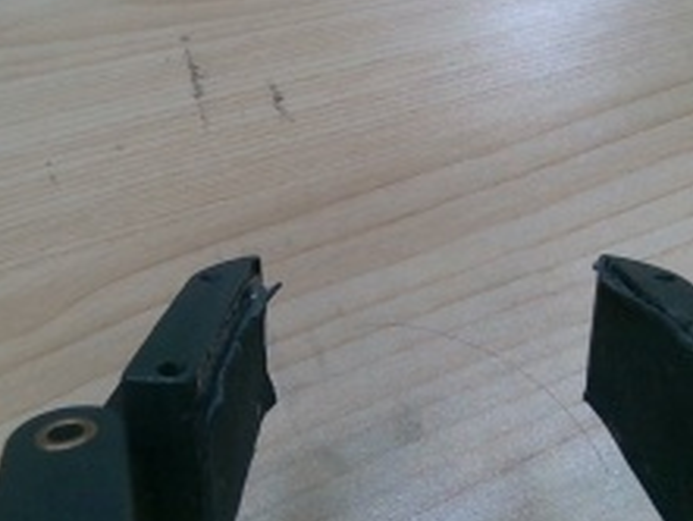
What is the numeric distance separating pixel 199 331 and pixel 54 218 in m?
0.111

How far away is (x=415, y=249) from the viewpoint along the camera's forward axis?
16.0cm

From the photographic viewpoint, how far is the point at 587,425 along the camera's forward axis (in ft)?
0.437

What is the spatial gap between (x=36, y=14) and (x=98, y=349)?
13.1 centimetres

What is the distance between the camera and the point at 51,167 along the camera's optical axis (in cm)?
18.3

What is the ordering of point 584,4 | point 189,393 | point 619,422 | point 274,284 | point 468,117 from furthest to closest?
1. point 584,4
2. point 468,117
3. point 274,284
4. point 619,422
5. point 189,393

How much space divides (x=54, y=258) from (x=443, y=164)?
99 millimetres

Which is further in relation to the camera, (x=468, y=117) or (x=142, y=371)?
(x=468, y=117)

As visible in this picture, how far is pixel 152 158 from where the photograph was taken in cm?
18.3

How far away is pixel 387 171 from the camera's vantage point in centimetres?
17.4

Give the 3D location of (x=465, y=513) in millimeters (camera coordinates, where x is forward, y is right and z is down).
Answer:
(125, 22, 47)

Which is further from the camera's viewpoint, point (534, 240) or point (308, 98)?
point (308, 98)

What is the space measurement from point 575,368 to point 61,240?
0.408ft

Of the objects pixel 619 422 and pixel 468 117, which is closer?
pixel 619 422

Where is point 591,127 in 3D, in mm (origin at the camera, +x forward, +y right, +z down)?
(178, 64, -35)

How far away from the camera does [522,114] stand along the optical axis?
7.19 inches

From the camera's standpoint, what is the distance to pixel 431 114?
0.606ft

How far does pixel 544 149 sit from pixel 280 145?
0.069 m

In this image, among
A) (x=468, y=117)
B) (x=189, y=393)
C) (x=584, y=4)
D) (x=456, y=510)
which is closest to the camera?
(x=189, y=393)

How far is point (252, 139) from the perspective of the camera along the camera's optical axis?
0.603 ft

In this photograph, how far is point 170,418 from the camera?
2.78 inches

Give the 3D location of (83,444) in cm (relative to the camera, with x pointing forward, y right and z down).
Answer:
(6.6, -2.6, 1.8)

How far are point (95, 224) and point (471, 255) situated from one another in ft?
0.306
